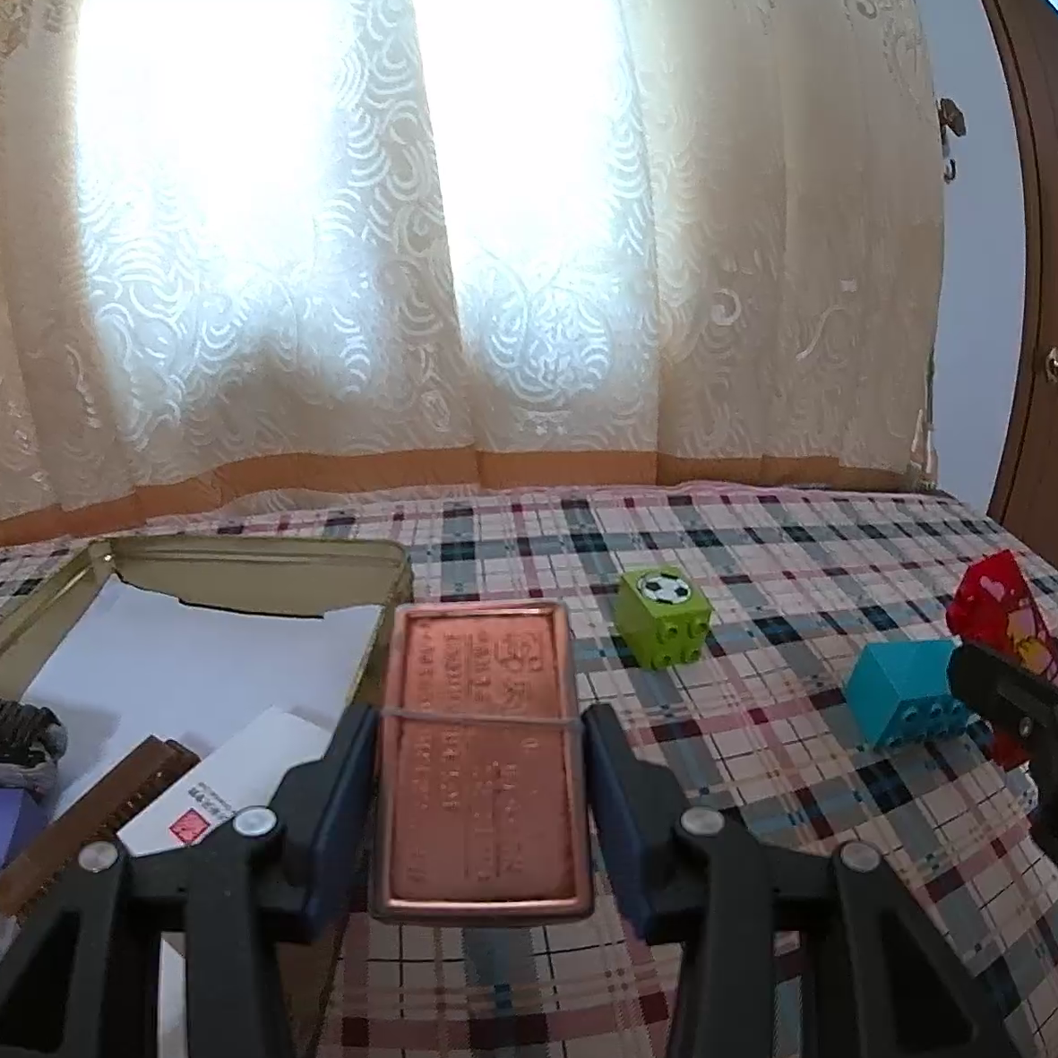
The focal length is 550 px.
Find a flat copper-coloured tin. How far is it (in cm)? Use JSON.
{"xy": [479, 761], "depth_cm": 10.4}
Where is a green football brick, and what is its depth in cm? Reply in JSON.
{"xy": [663, 615], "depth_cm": 22.9}
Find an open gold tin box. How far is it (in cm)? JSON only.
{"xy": [280, 554], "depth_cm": 26.1}
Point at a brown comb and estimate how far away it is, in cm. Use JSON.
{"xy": [92, 828], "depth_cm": 13.1}
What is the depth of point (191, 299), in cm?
32.1
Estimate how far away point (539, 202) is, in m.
0.297
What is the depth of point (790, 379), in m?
0.383
